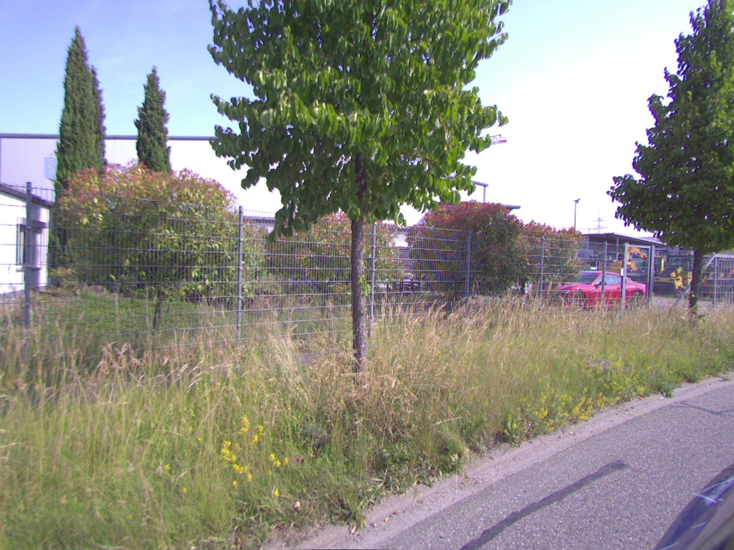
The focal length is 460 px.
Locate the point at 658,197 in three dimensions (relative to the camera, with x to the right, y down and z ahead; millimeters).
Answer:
(5620, -1441, 9084)

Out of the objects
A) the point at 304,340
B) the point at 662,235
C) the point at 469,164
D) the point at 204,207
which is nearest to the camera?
the point at 469,164

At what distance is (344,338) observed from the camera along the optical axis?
7.46m

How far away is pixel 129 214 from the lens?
557 centimetres

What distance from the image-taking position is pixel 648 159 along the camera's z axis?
368 inches

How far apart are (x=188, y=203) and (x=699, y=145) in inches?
340

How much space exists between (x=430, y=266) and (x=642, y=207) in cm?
433

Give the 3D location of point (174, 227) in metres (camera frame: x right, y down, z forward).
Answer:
(-2.63, -0.63, 6.08)

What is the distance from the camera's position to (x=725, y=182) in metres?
8.03

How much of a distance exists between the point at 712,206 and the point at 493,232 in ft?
12.6

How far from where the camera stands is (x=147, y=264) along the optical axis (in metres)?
6.25

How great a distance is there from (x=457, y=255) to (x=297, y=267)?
355 cm

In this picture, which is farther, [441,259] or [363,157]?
[441,259]

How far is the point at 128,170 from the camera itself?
6.42 metres

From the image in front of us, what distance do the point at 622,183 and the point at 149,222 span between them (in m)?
8.97

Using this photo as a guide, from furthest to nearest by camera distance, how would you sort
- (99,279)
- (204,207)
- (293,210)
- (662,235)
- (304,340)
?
1. (662,235)
2. (304,340)
3. (204,207)
4. (99,279)
5. (293,210)

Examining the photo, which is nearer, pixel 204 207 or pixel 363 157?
pixel 363 157

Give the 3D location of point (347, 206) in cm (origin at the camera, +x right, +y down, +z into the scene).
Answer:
(-16, -53, 367)

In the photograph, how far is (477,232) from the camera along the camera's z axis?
974cm

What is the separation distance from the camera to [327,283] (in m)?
9.07

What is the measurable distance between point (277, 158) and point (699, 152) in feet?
26.5

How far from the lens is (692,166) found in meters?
9.55

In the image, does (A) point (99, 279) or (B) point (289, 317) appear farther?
(B) point (289, 317)
